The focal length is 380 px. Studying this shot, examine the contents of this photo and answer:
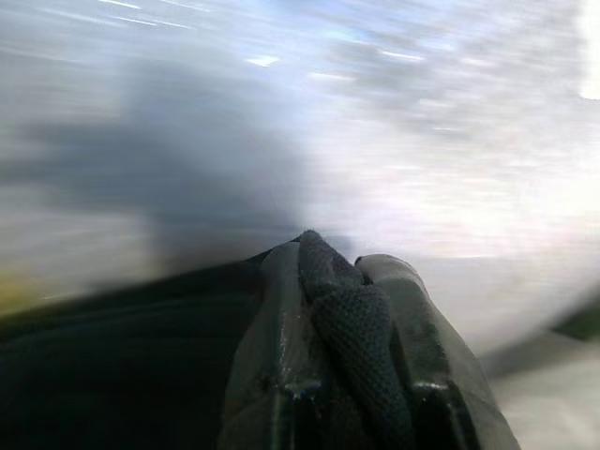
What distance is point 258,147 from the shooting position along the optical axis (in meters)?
0.111

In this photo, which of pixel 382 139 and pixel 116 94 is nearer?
pixel 116 94

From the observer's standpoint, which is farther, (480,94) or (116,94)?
(480,94)

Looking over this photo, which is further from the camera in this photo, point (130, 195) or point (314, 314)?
point (130, 195)

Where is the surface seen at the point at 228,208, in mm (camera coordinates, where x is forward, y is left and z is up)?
(121, 24, 4)

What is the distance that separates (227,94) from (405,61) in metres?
0.052

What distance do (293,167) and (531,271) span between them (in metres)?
0.166

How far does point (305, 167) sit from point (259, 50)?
0.038 m

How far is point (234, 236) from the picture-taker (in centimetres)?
12.8

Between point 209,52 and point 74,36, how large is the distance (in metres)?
0.028

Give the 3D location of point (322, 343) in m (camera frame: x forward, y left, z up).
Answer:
(0.062, -0.003, -0.020)

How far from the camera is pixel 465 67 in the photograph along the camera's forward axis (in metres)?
0.117

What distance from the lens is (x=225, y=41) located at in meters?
0.092

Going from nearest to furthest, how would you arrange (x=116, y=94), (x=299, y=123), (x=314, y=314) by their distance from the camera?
(x=314, y=314) < (x=116, y=94) < (x=299, y=123)

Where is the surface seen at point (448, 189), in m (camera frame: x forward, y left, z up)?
(0.146, -0.056, 0.013)

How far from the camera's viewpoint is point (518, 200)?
6.40 inches

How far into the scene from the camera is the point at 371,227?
0.147 meters

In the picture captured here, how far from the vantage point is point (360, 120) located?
0.384 feet

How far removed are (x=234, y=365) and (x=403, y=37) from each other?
9.5 centimetres

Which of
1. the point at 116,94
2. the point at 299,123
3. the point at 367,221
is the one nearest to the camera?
the point at 116,94

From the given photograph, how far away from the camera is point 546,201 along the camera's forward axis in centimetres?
16.9

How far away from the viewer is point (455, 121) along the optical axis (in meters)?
0.128
